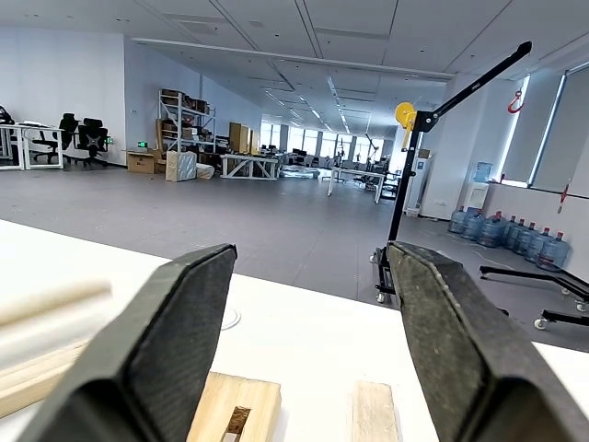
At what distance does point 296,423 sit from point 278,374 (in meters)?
0.06

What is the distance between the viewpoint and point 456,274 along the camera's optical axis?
69mm

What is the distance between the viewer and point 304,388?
11.27 inches

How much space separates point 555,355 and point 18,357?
651 mm

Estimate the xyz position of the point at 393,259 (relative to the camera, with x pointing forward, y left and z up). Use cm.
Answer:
(9.6, -3.0, -0.8)

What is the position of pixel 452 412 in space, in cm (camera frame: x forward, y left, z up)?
(6.2, -3.2, -3.9)

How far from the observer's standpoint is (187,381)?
0.222ft

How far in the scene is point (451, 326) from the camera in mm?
61

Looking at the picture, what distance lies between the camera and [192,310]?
7.0 centimetres

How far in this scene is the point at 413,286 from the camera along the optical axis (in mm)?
80

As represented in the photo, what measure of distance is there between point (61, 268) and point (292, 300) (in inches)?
14.82

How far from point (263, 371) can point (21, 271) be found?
41.8 centimetres

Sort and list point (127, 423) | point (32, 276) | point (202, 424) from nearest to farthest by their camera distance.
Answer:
1. point (127, 423)
2. point (202, 424)
3. point (32, 276)

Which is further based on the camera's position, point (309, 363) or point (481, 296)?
point (309, 363)

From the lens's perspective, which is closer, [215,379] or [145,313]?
[145,313]

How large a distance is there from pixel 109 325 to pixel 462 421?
7.5cm

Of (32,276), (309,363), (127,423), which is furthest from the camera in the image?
(32,276)

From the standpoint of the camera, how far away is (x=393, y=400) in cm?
26.5

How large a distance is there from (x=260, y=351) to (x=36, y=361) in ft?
0.69

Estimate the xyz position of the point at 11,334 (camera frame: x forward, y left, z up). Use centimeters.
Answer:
(30.1, 32.2, -10.9)

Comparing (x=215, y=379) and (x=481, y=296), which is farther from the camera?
(x=215, y=379)

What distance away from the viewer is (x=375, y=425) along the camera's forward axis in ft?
0.78

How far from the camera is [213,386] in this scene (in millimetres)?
244
